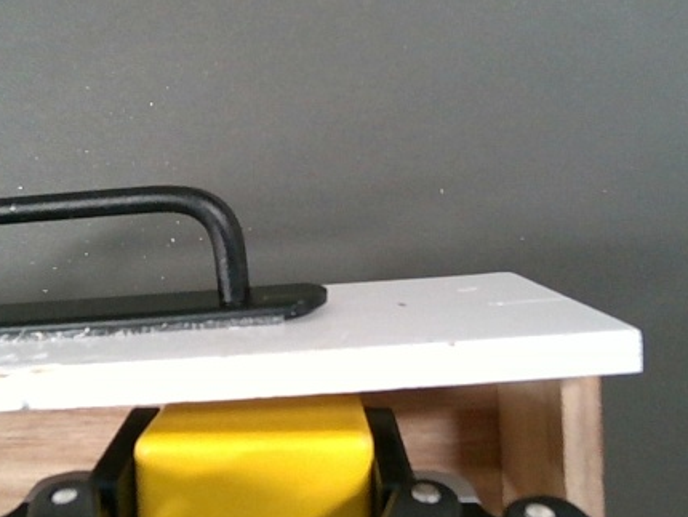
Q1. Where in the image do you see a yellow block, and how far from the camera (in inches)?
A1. x=252, y=500, 5.0 inches

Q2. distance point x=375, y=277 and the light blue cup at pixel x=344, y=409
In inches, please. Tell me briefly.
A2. This photo doesn't show any light blue cup.

